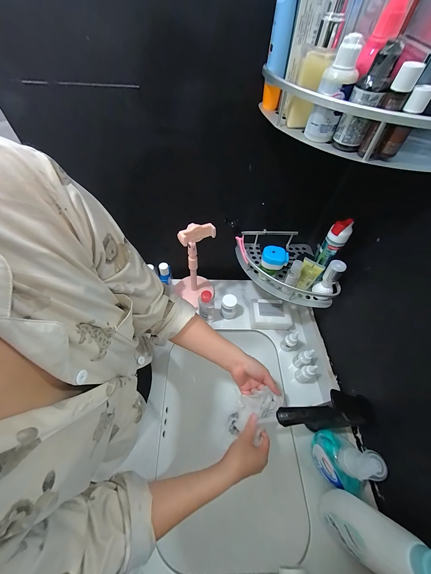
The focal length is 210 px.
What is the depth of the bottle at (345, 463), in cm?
37.0
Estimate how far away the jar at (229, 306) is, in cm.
60.6
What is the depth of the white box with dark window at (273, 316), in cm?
61.3
